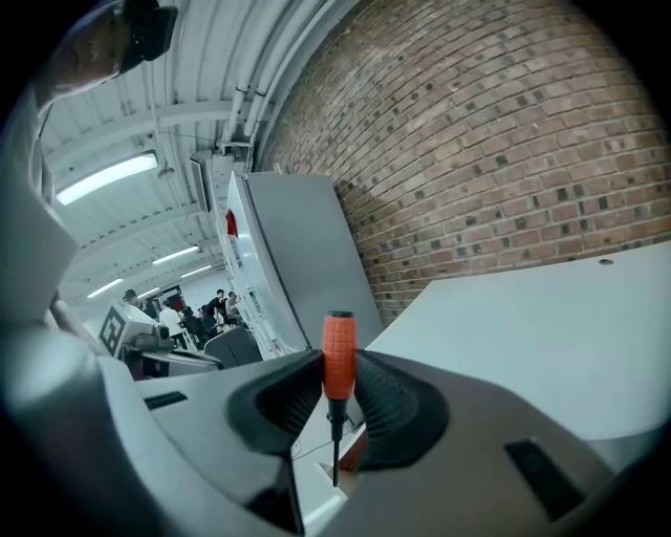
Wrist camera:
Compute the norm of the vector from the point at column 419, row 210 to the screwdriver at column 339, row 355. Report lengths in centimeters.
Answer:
75.0 centimeters.
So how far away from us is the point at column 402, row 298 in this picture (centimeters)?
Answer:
89.3 centimeters.
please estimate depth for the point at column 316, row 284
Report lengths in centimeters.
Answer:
73.7 centimeters.
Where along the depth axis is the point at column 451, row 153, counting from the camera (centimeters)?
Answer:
46.3 centimeters.
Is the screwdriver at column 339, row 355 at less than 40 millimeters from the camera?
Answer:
No.
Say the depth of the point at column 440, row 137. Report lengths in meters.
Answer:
0.463 meters.
